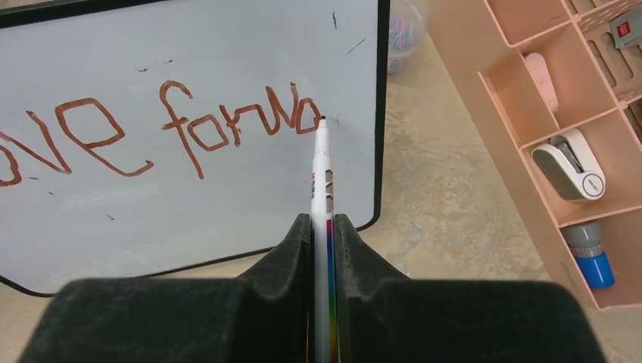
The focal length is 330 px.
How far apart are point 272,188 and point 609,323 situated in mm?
368

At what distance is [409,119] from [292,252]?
274mm

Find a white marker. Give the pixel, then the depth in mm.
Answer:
(321, 189), 143 mm

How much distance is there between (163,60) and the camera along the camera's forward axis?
153mm

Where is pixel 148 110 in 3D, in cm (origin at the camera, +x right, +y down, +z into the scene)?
(-9.3, -4.0, 17.0)

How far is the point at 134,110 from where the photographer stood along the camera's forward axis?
0.169m

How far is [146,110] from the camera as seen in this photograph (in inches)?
6.69

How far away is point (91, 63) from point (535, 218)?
0.363m

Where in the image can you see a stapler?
[566,162]

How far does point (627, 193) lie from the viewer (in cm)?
27.6

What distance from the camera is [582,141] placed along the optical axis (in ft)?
0.965

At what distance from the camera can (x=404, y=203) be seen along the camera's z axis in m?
0.329

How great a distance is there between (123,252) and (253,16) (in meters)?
0.208

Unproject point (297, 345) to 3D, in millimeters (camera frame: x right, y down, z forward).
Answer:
(-8, 41, 84)

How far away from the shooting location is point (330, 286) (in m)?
0.108

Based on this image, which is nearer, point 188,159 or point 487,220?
point 188,159

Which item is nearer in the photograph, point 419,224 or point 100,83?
point 100,83

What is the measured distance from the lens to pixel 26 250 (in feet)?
0.761

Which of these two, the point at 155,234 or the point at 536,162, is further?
the point at 536,162
